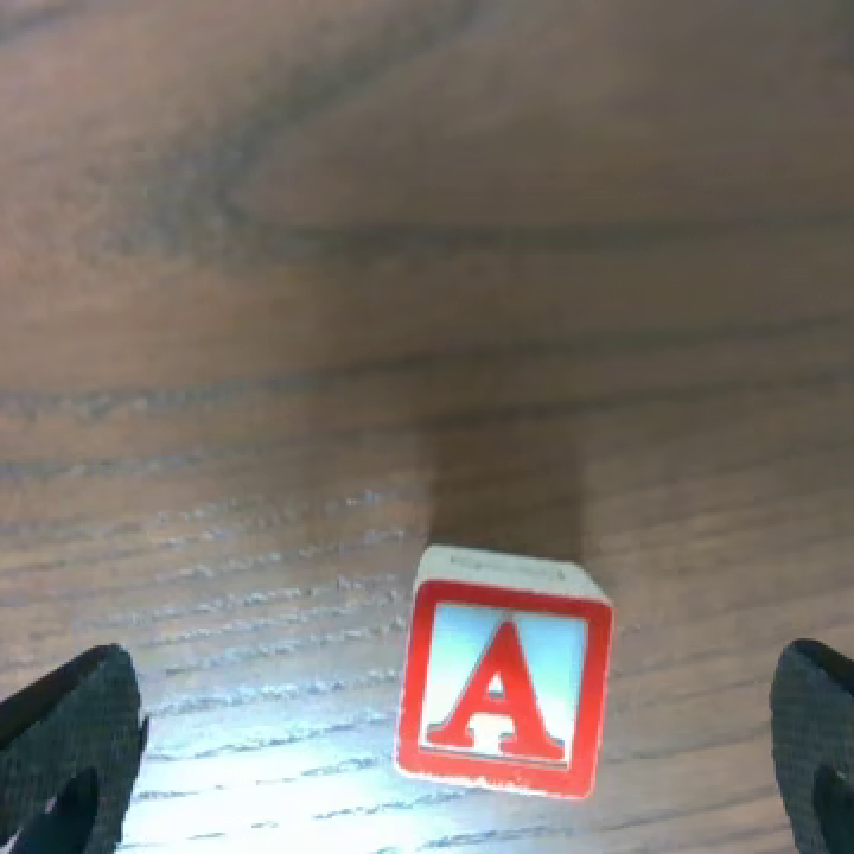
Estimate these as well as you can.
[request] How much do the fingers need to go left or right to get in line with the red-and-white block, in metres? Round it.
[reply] Right by 0.01 meters
